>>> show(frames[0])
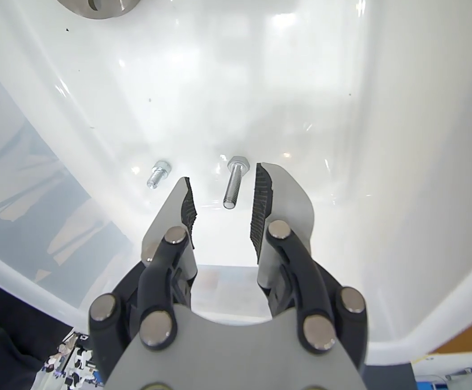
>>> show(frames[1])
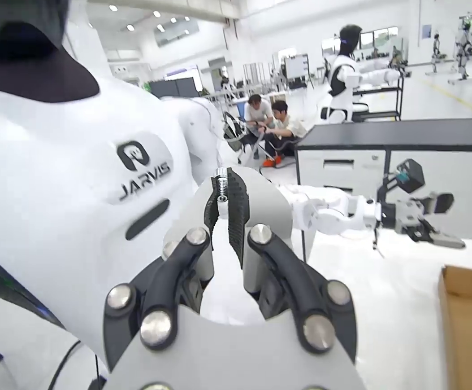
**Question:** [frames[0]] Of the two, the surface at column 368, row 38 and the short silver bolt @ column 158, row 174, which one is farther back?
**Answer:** It's the short silver bolt @ column 158, row 174.

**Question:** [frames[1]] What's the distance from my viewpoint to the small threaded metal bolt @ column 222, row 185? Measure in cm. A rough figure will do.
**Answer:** I'd say 13 cm.

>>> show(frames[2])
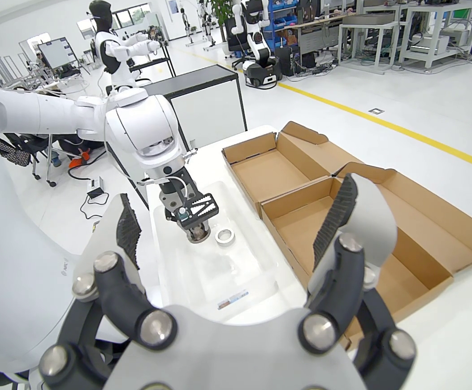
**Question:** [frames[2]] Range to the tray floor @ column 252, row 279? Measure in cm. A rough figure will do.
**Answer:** The tray floor @ column 252, row 279 sits about 47 cm away.

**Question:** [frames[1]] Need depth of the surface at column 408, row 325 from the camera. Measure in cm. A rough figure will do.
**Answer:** The camera is 42 cm from the surface at column 408, row 325.

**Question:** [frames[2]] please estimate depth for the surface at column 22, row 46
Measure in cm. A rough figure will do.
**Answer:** Approximately 457 cm.

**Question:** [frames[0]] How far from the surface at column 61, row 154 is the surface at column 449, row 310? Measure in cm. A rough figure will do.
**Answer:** 24 cm

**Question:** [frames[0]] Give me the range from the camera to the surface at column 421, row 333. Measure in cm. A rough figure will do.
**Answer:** I'd say 8 cm.

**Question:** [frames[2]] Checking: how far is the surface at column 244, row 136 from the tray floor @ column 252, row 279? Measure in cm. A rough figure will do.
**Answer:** It's about 65 cm.

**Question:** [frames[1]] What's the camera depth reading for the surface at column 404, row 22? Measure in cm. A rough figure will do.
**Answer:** Estimated at 419 cm.

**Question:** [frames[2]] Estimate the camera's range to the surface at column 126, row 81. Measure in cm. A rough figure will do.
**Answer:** That's 186 cm.

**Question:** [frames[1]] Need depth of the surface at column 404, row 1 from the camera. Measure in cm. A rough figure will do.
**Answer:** Maybe 401 cm.

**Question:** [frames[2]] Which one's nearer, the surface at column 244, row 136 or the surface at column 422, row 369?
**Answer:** The surface at column 422, row 369 is nearer the lens.

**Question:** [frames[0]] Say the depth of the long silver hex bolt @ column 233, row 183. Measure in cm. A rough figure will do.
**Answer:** That's 14 cm.

